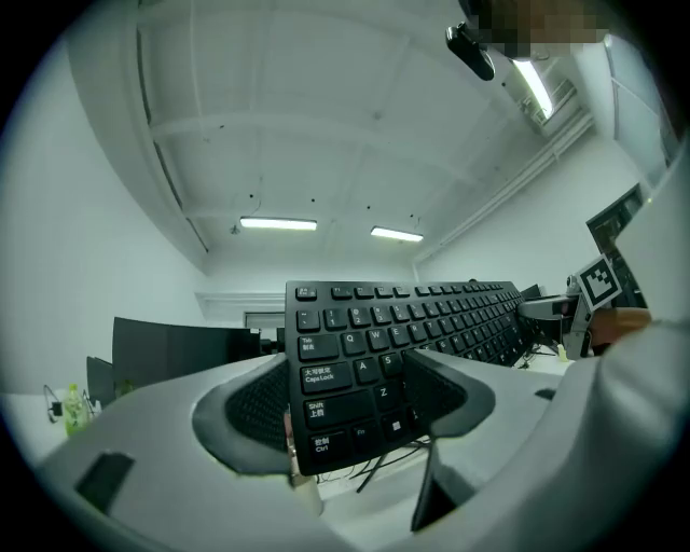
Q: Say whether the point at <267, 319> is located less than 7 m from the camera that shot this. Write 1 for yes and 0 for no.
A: 1
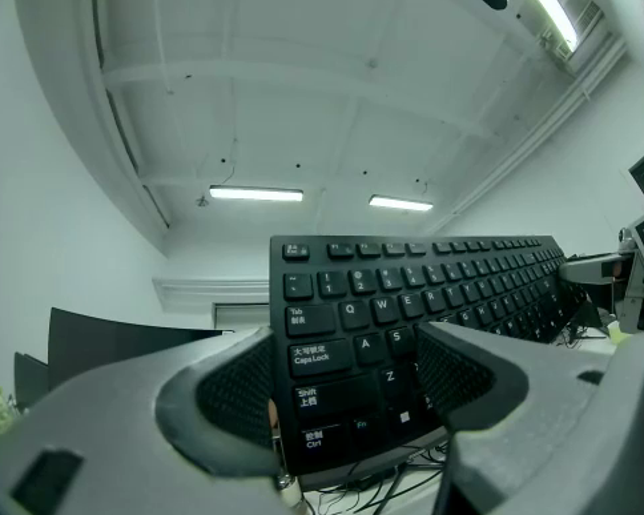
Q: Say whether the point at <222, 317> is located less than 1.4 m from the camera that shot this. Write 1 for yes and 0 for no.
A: 0
